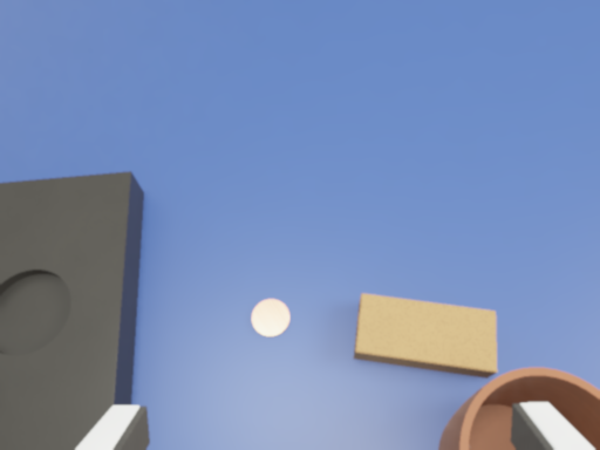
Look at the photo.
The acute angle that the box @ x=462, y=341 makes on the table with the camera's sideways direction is 9 degrees.
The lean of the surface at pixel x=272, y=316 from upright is 90 degrees.
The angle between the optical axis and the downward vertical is 26 degrees.
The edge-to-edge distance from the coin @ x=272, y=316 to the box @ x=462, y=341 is 4.4 cm.
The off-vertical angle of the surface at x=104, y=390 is 90 degrees.
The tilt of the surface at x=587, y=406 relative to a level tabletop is 88 degrees.
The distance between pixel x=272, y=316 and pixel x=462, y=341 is 12.1 cm.
